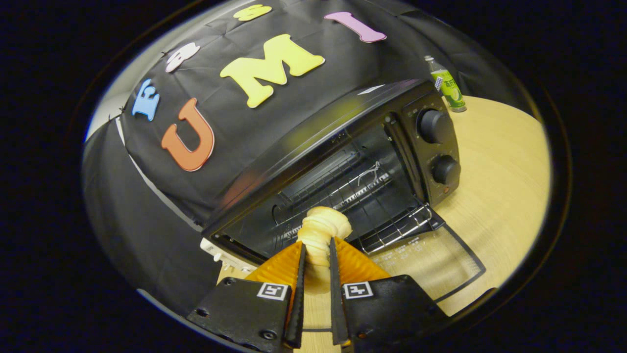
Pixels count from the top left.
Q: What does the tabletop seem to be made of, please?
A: Light-coloured wood
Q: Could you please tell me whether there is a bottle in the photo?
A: Yes, there is.
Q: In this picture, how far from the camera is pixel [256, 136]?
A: The range from the camera to pixel [256, 136] is 0.551 m.
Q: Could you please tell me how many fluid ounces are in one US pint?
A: 16 fluid ounces
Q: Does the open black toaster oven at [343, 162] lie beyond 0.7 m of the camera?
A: no
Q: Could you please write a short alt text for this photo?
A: A gripper holds a pale, rounded item in front of an open toaster oven on a table.
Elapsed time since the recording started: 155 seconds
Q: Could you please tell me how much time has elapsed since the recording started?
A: 155 seconds have elapsed since the recording started.
